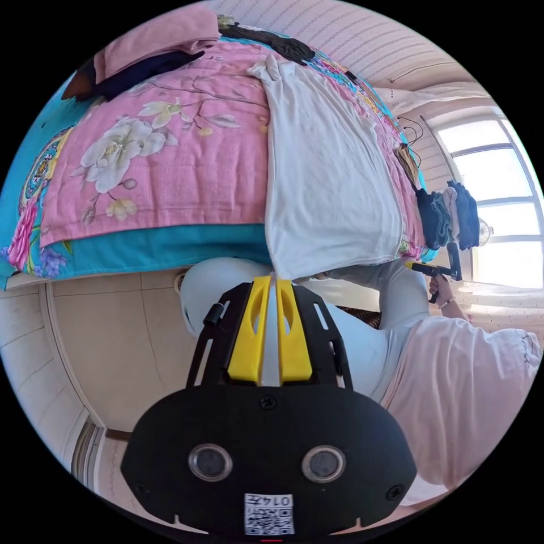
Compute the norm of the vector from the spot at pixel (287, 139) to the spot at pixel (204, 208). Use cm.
22.5

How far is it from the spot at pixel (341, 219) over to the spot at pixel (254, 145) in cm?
23.5

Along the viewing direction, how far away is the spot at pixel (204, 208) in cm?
21.2

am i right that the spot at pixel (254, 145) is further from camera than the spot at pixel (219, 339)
Yep.

